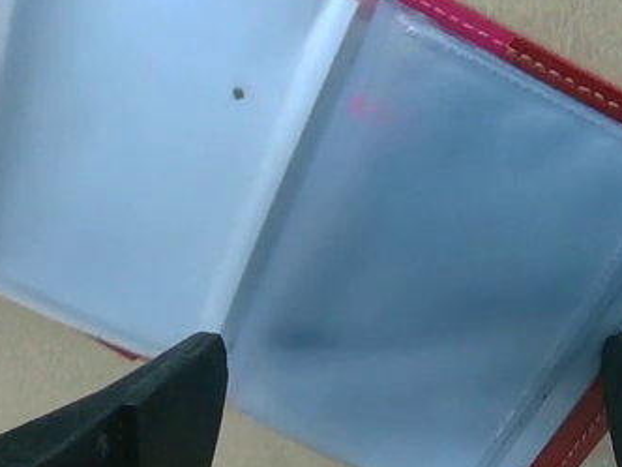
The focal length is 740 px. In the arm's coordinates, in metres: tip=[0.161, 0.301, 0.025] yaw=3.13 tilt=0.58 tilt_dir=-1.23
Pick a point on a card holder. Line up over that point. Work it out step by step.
Card holder: pixel (216, 122)
Where the gripper would land: (421, 334)
Error right in the image: about -0.041 m
Error up in the image: about 0.045 m
Image right, in the arm's axes = (cos(yaw), sin(yaw)) = (cos(3.13), sin(3.13)) = (-1.000, 0.012)
Image up, in the arm's axes = (-sin(yaw), cos(yaw)) = (-0.012, -1.000)
Move = error right * image right + error up * image up = -0.041 * (-1.000, 0.012) + 0.045 * (-0.012, -1.000) = (0.040, -0.045) m
New position = tip + move = (0.161, 0.301) + (0.040, -0.045) = (0.201, 0.256) m
Distance to move = sqrt(0.040^2 + (-0.045)^2) = 0.060 m
Lined up already (within 0.02 m)? 0.060 >= 0.02, so no
